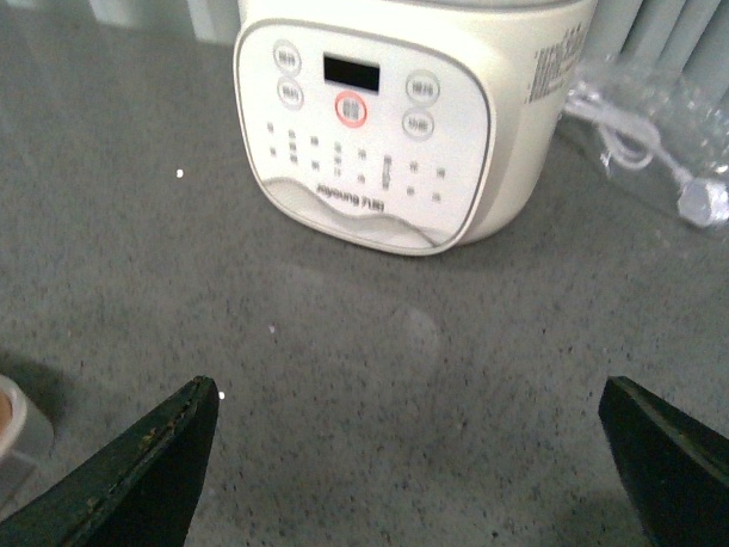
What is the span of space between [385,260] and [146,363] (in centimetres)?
16.6

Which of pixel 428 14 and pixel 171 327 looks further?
pixel 171 327

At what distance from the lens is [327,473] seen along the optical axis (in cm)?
23.4

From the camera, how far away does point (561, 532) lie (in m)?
0.216

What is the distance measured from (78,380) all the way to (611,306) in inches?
13.03

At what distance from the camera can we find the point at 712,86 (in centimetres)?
43.2

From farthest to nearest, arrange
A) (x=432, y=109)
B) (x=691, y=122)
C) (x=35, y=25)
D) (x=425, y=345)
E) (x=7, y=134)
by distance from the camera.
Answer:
(x=35, y=25), (x=7, y=134), (x=691, y=122), (x=425, y=345), (x=432, y=109)

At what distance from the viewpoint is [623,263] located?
33.7cm

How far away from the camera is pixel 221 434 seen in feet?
0.812

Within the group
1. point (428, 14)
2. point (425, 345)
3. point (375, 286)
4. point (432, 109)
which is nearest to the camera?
point (428, 14)

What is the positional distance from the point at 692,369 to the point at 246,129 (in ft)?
0.995

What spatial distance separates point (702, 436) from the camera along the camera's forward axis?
0.079 meters

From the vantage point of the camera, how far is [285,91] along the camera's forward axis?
0.849 ft

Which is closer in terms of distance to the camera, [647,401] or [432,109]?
[647,401]

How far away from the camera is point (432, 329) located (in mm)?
294

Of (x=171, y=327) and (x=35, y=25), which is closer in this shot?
(x=171, y=327)

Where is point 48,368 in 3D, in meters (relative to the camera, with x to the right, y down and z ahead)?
(-0.185, 0.055, 0.272)

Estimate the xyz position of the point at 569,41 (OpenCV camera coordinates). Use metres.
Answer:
(0.099, -0.113, 0.231)

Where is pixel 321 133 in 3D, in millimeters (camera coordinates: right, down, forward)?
(-24, -78, 267)

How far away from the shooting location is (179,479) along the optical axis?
0.082 metres

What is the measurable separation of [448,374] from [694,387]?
0.142m

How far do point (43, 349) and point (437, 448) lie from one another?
0.781 ft

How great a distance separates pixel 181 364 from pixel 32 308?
11.5cm
